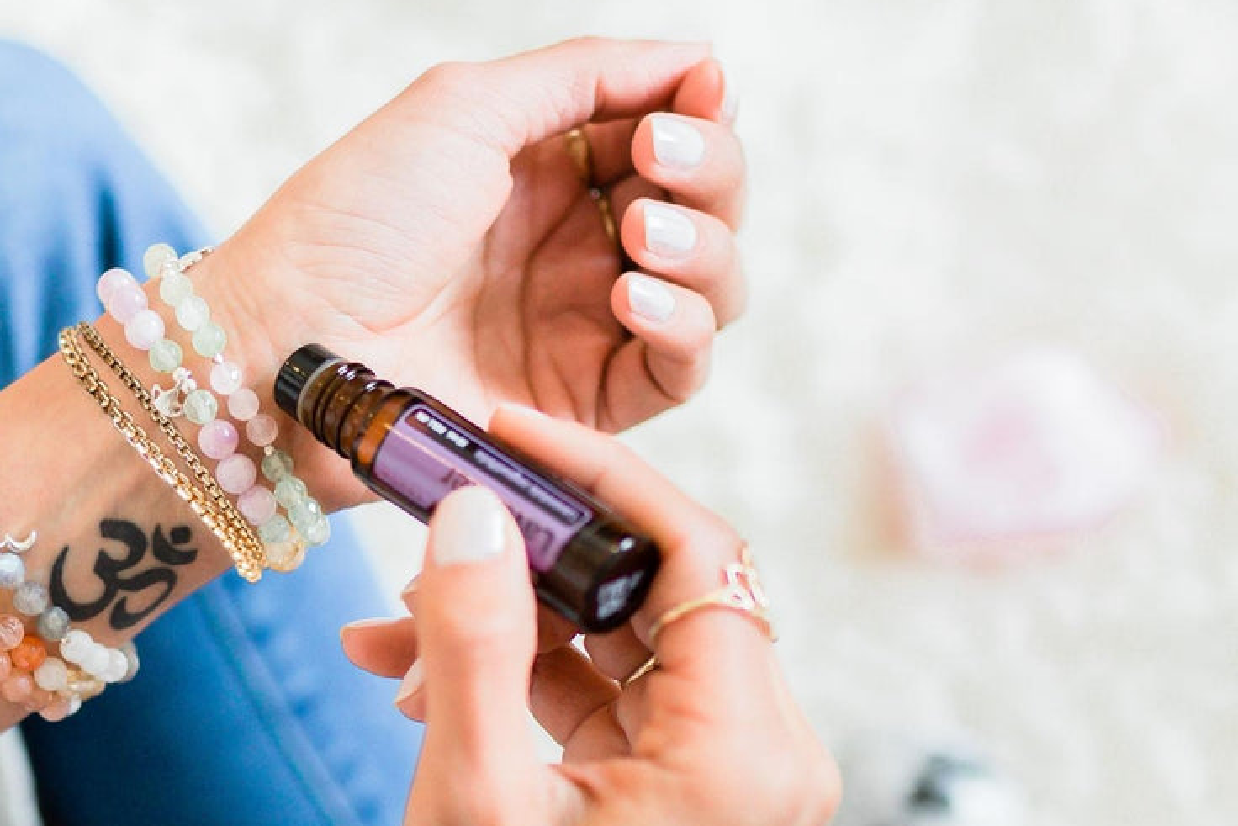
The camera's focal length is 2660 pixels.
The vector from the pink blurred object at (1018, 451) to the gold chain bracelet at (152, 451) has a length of 13 inches.
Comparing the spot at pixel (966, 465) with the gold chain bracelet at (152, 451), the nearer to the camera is the gold chain bracelet at (152, 451).
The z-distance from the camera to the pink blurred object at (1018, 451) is 28 inches.
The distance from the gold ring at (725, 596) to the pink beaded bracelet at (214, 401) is 4 inches.
